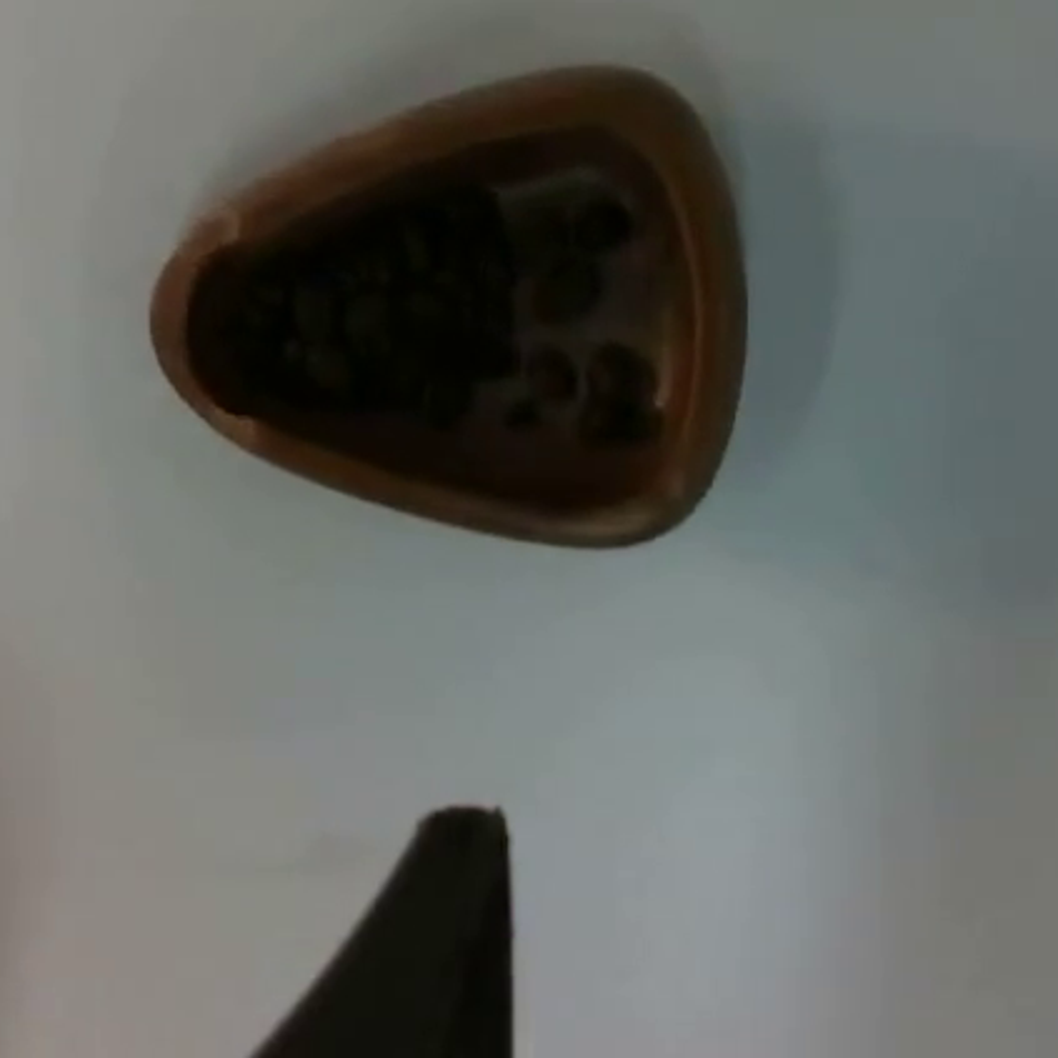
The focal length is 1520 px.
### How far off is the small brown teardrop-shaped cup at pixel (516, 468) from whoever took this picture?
about 24.6 centimetres

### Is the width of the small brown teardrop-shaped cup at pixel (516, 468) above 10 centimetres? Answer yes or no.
no

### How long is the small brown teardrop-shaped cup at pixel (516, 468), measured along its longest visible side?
about 9.3 centimetres

